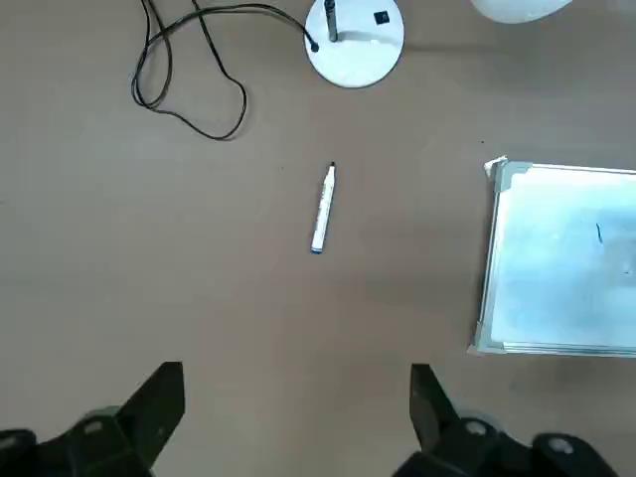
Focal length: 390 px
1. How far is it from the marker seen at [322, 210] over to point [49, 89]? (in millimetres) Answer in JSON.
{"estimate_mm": 426}
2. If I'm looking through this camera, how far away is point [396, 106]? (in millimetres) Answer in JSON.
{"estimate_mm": 558}
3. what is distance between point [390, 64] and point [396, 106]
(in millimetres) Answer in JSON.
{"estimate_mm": 58}
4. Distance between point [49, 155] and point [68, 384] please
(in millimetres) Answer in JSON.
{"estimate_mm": 357}
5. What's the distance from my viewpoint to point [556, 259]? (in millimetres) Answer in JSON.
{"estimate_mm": 589}
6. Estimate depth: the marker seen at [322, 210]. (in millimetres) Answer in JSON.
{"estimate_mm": 570}
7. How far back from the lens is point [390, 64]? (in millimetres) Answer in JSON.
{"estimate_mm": 541}
